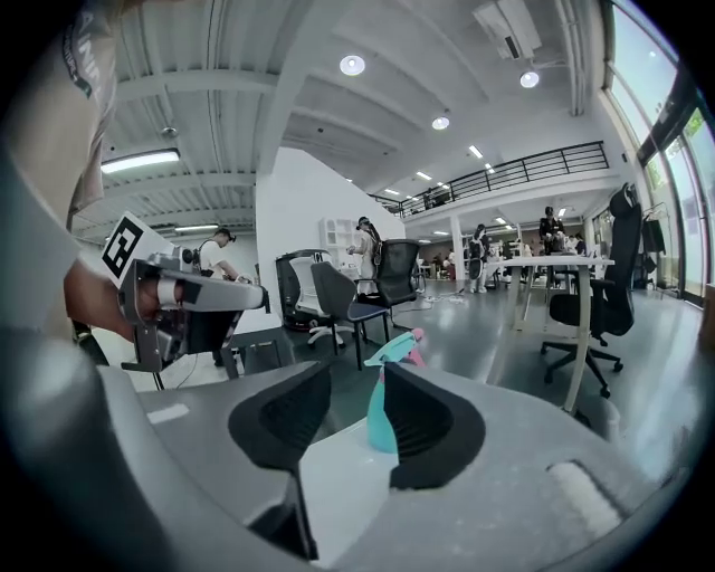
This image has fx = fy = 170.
### From this vantage point, how far off is the bottle at pixel [377, 419]?
0.23 m.

### Work out how far the point at [289, 152] is from the camera's viewpoint.
2.88 m.

### Tell me the distance between the point at [330, 183] and the bottle at pixel [377, 419].
4.10 m.

### Say the depth of the point at [330, 183].
3.47 m.

### Range to the point at [478, 234]?
3.03 m.

### Find the depth of the point at [464, 159].
5.23 m.

